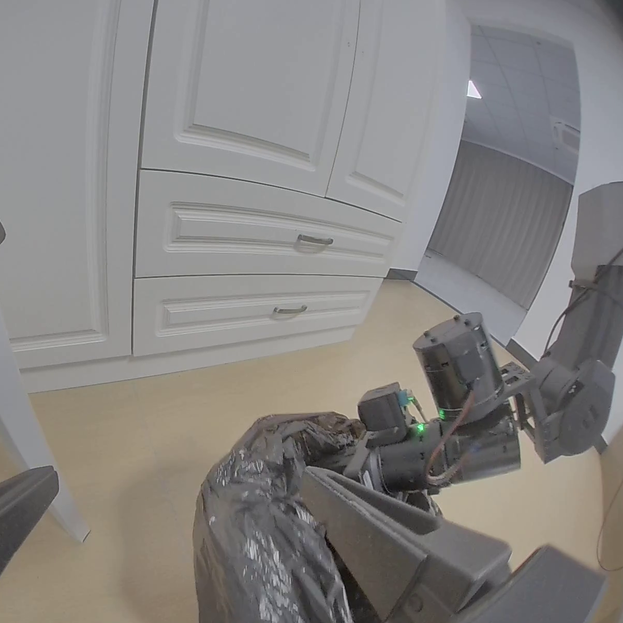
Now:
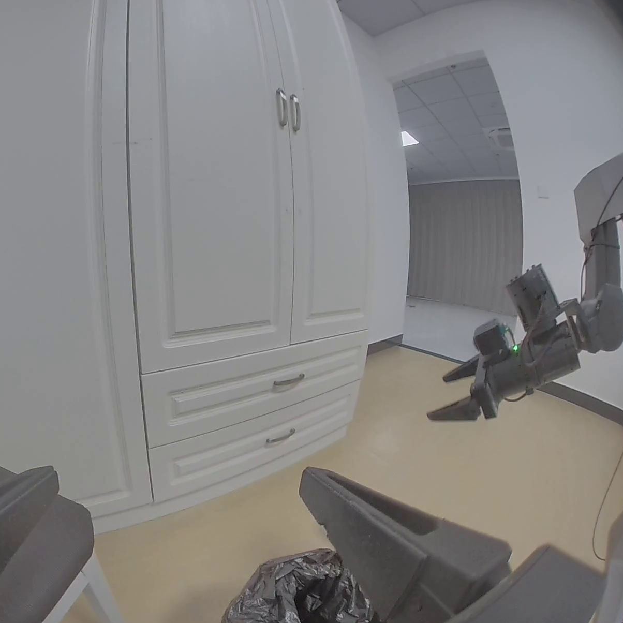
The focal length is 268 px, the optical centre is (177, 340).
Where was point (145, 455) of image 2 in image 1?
[129, 287]
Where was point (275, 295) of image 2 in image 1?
[320, 127]
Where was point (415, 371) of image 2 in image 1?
[423, 308]
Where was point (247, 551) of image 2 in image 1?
[234, 431]
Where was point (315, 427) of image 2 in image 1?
[327, 314]
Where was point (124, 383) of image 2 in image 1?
[116, 176]
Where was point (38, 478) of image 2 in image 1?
on the gripper
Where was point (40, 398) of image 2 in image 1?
[3, 182]
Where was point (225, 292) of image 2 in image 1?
[264, 98]
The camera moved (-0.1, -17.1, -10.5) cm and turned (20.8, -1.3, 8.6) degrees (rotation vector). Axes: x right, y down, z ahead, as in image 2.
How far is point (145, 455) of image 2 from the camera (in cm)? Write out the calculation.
In image 1: (129, 287)
Lens distortion: too large to triangulate
Depth by eye ≈ 58.0 cm
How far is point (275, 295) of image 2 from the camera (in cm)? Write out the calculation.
In image 1: (320, 127)
Lens distortion: too large to triangulate
Depth by eye ≈ 61.5 cm
